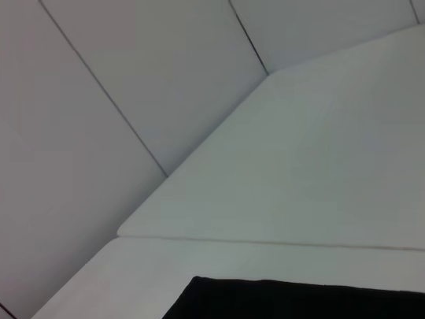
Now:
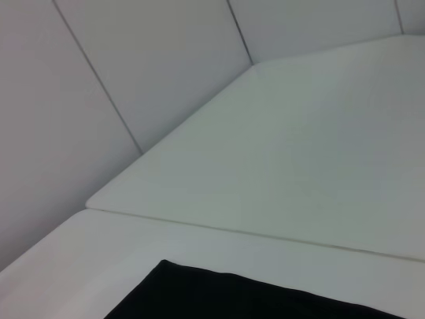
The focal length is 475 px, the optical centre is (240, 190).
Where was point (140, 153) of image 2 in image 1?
[165, 176]
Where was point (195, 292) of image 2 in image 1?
[232, 303]
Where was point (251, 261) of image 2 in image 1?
[285, 266]
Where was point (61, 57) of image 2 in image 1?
[79, 90]
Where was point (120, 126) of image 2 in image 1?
[143, 150]
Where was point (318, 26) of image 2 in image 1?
[328, 26]
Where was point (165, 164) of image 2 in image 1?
[190, 181]
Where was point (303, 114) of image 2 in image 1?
[323, 114]
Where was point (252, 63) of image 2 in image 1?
[267, 73]
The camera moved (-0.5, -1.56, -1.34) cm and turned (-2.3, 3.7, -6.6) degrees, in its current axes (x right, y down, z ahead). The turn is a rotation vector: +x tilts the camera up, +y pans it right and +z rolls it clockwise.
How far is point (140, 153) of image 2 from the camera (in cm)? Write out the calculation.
Match in image 1: (165, 176)
Lens distortion: small
Corrected for the turn = (165, 176) rotated by (2.3, -3.7, 6.6) degrees = (136, 146)
Shift in y = 146 - 153 = -7 px, too small to triangulate
Depth ≈ 102.4 cm
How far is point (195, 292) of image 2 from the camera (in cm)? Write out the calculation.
Match in image 1: (232, 303)
Lens distortion: small
Corrected for the turn = (232, 303) rotated by (2.3, -3.7, 6.6) degrees = (190, 280)
Shift in y = 280 - 292 = -12 px
Pixels from centre = 280 - 190 = 90 px
Depth = (focal length × move down - pixels from centre × move ahead) / shift = (475 × (-1.56) - 90 × (-1.34)) / (-12) = (-741 - (-120.6)) / (-12) = -620.4 / (-12) = 51.7 cm
